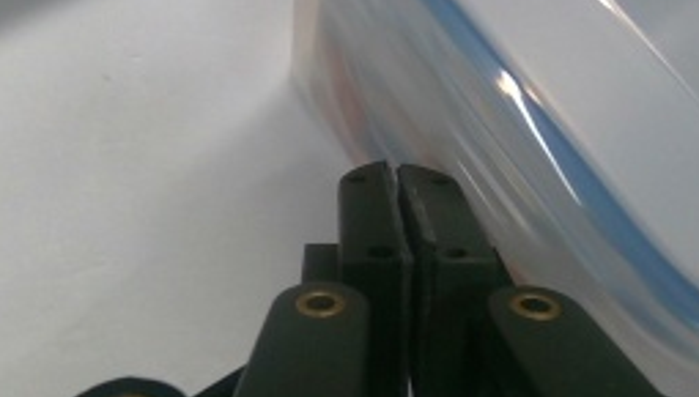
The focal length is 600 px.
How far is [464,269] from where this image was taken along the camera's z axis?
8.3cm

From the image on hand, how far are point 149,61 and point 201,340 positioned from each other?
0.077m

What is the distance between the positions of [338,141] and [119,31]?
6.7 centimetres

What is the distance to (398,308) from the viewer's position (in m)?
0.084

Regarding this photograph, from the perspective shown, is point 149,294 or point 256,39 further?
point 256,39

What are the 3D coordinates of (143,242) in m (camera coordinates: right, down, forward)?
(-0.046, 0.010, 0.134)

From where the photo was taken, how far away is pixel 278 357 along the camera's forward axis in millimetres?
67

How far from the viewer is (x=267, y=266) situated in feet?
0.445

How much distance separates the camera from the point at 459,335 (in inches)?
3.24

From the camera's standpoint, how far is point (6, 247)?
12.9cm

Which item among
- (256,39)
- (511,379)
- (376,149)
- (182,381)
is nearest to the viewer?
(511,379)

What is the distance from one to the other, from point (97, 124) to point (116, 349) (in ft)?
0.188

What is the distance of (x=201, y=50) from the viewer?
163mm

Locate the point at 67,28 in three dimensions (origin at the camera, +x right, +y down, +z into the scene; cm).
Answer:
(-7.5, -4.5, 16.0)

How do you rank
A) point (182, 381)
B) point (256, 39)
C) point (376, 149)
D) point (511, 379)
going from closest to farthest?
point (511, 379)
point (182, 381)
point (376, 149)
point (256, 39)

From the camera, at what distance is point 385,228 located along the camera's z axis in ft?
0.303

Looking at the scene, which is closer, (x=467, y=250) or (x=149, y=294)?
(x=467, y=250)

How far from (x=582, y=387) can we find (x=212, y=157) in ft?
0.355

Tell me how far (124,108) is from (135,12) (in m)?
0.033

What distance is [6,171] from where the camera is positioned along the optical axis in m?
0.138

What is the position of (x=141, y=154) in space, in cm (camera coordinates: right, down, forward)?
(-5.0, -1.0, 14.5)

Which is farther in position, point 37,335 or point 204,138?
point 204,138

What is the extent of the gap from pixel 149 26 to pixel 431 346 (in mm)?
125
